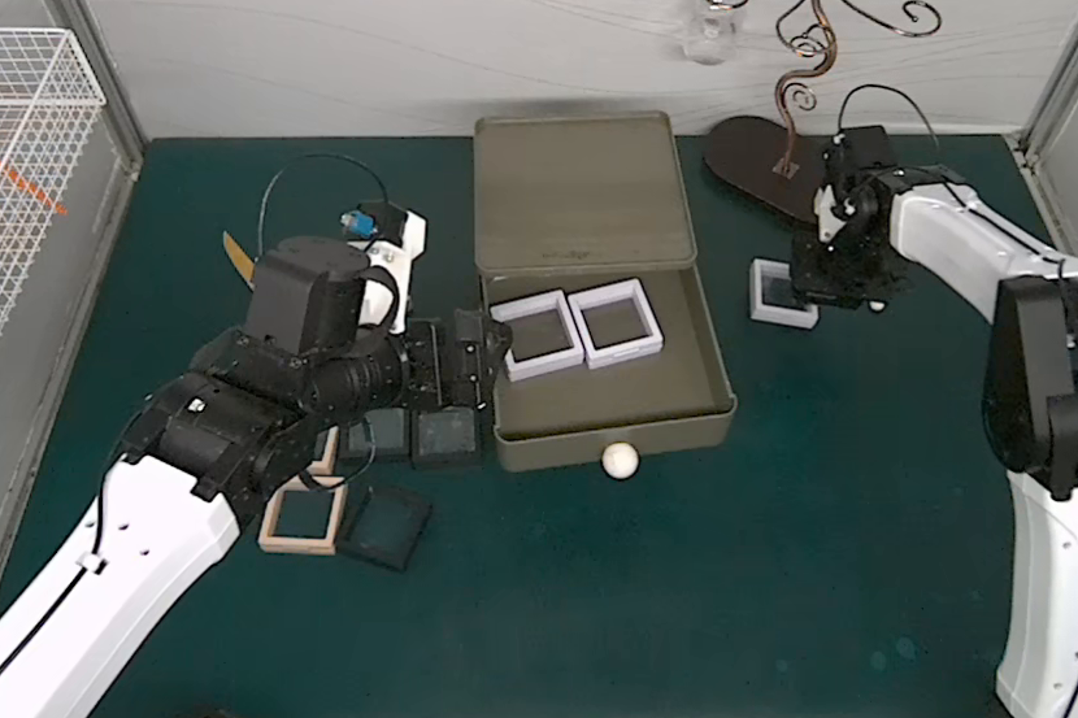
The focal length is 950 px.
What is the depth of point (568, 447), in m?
0.769
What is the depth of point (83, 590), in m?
0.455
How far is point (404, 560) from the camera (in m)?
0.881
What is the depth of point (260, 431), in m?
0.519
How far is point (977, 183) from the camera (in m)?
1.207
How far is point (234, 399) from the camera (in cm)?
53.7
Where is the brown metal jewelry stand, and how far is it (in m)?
(779, 166), 1.187 m
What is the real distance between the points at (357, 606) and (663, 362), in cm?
37.1
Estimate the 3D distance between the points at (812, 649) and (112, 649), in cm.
60.6
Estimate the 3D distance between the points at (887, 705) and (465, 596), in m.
0.382
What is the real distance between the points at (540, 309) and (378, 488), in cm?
24.2
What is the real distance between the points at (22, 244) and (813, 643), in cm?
73.5
